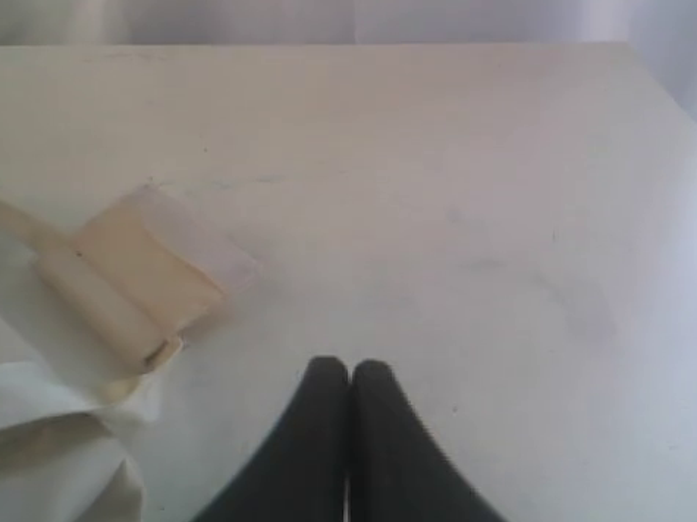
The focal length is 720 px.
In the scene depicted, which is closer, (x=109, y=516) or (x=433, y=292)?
(x=109, y=516)

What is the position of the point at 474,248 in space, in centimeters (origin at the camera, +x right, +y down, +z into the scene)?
(7.5, -0.7, 42.8)

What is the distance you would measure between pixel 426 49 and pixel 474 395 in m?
0.429

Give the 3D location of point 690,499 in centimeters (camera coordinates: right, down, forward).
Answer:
(13.5, 9.4, 29.4)

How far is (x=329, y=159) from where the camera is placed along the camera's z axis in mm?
517

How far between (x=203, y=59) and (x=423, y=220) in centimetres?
33.2

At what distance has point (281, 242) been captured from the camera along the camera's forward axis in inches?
17.31

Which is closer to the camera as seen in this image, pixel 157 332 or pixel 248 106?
pixel 157 332

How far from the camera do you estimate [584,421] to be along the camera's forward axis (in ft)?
1.068

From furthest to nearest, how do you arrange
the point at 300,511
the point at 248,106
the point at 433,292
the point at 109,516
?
the point at 248,106 → the point at 433,292 → the point at 109,516 → the point at 300,511

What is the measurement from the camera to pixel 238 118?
575 mm

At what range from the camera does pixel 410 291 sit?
15.74 inches

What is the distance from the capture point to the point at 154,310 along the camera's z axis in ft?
1.220

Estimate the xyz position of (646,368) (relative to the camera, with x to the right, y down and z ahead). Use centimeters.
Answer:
(14.1, 5.1, 34.9)

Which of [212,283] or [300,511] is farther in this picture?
[212,283]

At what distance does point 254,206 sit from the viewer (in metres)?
0.472

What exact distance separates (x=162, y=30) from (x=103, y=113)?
0.530 feet

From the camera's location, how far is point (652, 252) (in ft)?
1.372

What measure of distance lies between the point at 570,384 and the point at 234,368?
0.160 m

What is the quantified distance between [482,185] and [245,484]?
0.419 metres

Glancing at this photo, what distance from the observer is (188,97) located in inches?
23.92

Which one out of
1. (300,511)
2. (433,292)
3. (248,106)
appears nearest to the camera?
(300,511)

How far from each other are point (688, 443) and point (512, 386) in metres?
0.076
